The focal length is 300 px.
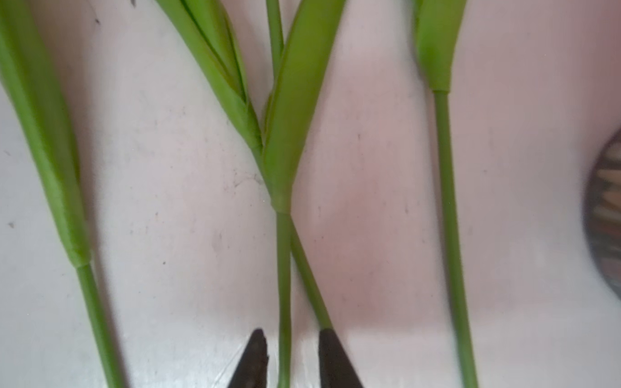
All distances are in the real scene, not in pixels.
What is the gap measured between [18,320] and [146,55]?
0.359 ft

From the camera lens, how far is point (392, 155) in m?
0.12

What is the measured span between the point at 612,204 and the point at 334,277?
0.341 feet

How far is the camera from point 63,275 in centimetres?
11.5

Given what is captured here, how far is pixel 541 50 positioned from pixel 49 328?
0.721 ft

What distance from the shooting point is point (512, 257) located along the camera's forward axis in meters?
0.12

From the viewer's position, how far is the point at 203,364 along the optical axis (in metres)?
0.12

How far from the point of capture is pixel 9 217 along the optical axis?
0.11 metres

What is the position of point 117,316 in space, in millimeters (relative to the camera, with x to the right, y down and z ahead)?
(-76, 44, 117)

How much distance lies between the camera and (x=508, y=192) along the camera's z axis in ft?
0.41

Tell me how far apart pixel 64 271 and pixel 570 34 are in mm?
219

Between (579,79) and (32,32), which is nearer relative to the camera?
(32,32)

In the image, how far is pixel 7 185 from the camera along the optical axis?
0.370 feet

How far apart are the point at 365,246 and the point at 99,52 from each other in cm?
12.8

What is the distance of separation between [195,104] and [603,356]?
0.598 ft

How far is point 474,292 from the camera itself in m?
0.12

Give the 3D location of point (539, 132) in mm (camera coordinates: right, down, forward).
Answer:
(90, -23, 125)

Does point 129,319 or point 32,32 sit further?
point 129,319

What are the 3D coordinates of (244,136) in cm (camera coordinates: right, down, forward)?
(-2.5, -2.0, 11.1)

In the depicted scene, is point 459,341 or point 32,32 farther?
point 459,341

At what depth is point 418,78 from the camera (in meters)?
0.12
